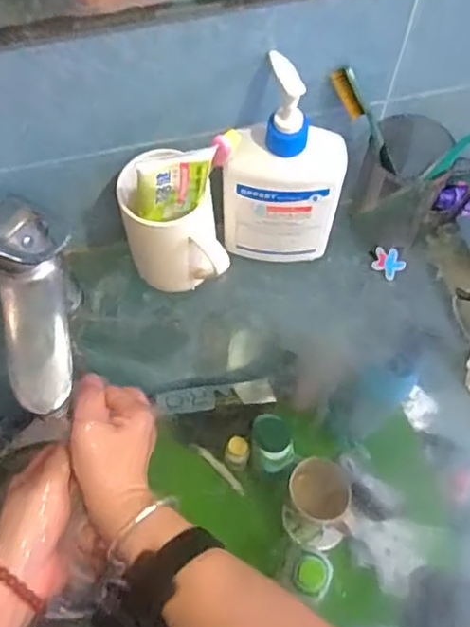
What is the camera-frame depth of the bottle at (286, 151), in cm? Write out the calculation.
Edges: (278, 51), (244, 258)
Physical size across the line of sight ≈ 16.3 cm
Size in pixels = √((278 − 244)² + (258 − 51)²) = 210 px
Focal length ≈ 590 px
Distance from the camera = focal length × physical size / size in pixels = 590 × 16.3 / 210 = 45.8 cm
